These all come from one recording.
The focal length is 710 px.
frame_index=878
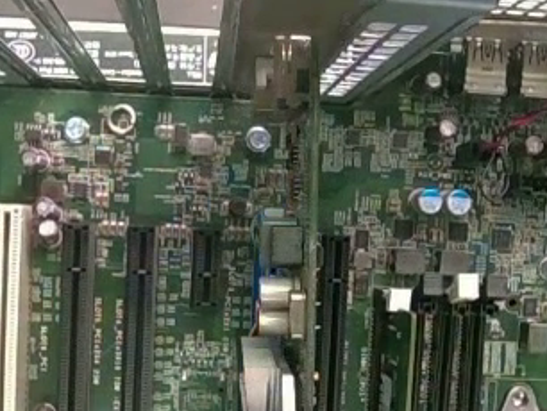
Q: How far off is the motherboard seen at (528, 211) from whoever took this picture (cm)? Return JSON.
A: {"estimate_cm": 24.0}
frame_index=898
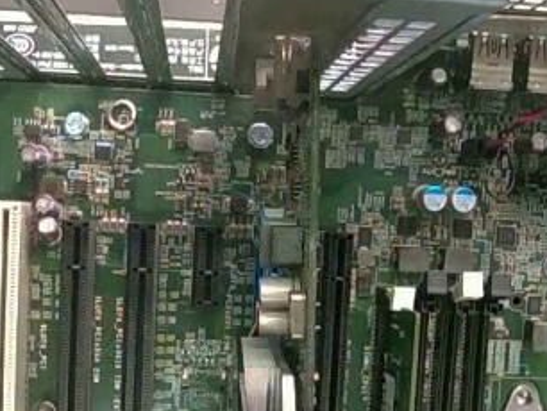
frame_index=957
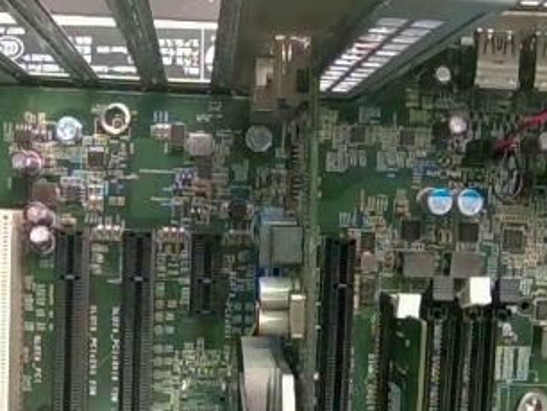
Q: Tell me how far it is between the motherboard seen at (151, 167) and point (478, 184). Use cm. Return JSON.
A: {"estimate_cm": 10.3}
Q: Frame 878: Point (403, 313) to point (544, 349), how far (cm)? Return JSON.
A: {"estimate_cm": 5.5}
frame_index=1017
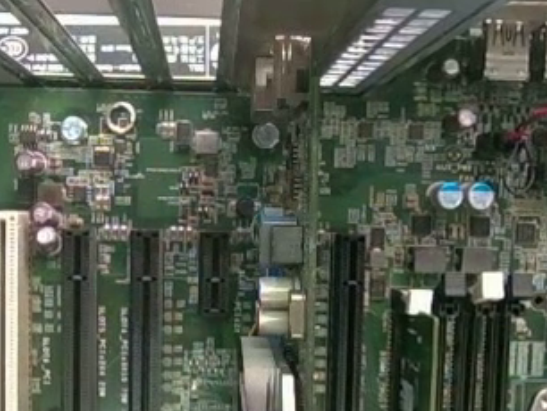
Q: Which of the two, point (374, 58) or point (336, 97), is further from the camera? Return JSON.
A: {"estimate": "point (336, 97)"}
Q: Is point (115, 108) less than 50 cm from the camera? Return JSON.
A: {"estimate": true}
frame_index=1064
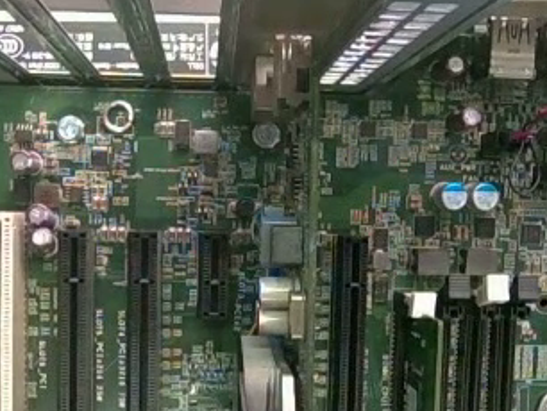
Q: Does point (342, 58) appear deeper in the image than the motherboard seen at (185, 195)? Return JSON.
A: {"estimate": false}
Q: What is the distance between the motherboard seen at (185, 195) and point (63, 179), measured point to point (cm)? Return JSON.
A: {"estimate_cm": 3.7}
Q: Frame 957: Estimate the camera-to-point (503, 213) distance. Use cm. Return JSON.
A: {"estimate_cm": 22.9}
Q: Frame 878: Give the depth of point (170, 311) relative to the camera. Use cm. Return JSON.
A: {"estimate_cm": 22.7}
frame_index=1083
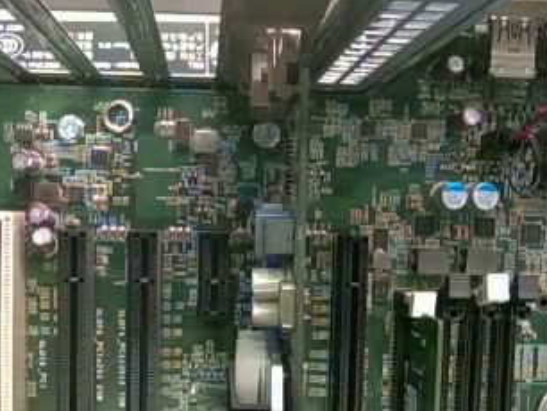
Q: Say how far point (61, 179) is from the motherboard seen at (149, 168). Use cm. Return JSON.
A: {"estimate_cm": 2.6}
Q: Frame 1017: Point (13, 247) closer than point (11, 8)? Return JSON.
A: {"estimate": false}
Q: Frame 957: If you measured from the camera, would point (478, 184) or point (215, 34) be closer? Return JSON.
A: {"estimate": "point (215, 34)"}
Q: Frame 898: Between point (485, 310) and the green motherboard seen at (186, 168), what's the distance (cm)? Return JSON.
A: {"estimate_cm": 10.5}
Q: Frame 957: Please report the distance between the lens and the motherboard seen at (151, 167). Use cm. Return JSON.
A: {"estimate_cm": 21.7}
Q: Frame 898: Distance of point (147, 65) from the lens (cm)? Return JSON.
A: {"estimate_cm": 19.5}
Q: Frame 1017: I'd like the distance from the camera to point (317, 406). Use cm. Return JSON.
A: {"estimate_cm": 21.8}
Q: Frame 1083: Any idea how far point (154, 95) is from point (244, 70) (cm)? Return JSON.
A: {"estimate_cm": 3.7}
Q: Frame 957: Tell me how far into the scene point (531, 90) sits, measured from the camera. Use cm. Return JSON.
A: {"estimate_cm": 21.7}
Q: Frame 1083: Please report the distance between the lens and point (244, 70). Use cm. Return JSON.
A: {"estimate_cm": 18.7}
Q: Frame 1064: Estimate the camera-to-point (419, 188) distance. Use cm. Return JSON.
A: {"estimate_cm": 21.8}
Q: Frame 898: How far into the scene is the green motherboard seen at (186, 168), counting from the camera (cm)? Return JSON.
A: {"estimate_cm": 22.6}
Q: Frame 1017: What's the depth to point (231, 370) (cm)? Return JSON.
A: {"estimate_cm": 21.7}
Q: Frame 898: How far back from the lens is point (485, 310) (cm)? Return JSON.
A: {"estimate_cm": 22.5}
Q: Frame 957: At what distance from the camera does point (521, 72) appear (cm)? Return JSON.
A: {"estimate_cm": 21.8}
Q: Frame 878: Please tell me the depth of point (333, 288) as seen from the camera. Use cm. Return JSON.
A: {"estimate_cm": 22.9}
